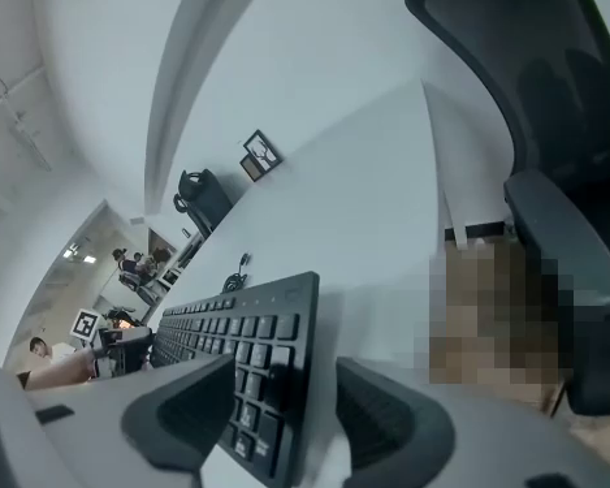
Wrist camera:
Depth-wise, the point at x=284, y=254 or the point at x=414, y=335: which comes first?
Answer: the point at x=414, y=335
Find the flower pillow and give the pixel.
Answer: not in this picture
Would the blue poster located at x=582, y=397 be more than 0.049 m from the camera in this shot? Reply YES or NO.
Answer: blue poster not found
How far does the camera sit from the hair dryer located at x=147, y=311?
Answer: not in frame
Give a pixel on the keyboard, and its distance along the optical axis in meters.
Answer: x=258, y=337, 0.108 m
what is distance of the point at x=392, y=195 to the camera
Answer: 0.179 m
